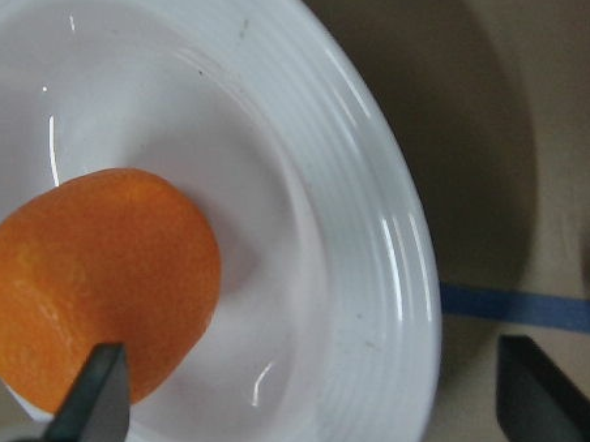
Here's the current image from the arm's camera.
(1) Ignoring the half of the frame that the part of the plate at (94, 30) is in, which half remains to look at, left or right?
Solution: right
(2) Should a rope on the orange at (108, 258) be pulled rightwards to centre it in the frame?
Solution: yes
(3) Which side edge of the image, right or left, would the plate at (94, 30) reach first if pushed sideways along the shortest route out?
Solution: left
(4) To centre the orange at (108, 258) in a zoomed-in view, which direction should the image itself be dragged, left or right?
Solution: right
